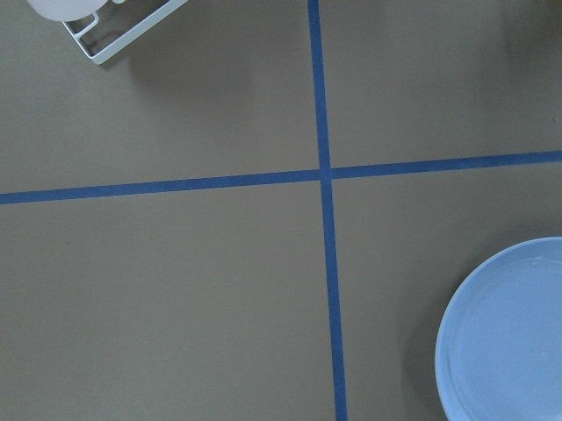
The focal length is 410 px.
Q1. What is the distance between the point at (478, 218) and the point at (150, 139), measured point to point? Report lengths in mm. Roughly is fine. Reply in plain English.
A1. A straight line from the point at (478, 218) to the point at (150, 139) would be 300 mm long.

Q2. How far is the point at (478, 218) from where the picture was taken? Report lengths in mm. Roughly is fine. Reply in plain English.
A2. The estimated depth of the point at (478, 218) from the camera is 356 mm.

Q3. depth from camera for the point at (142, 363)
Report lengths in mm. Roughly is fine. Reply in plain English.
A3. In camera coordinates, the point at (142, 363) has a depth of 362 mm.

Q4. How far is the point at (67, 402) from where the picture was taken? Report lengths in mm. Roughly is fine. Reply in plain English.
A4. The z-distance from the camera to the point at (67, 402) is 363 mm.

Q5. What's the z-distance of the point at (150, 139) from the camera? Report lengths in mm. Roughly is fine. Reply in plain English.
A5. The point at (150, 139) is at a depth of 373 mm.

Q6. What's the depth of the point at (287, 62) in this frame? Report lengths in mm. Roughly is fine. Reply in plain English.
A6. The point at (287, 62) lies at roughly 371 mm from the camera.

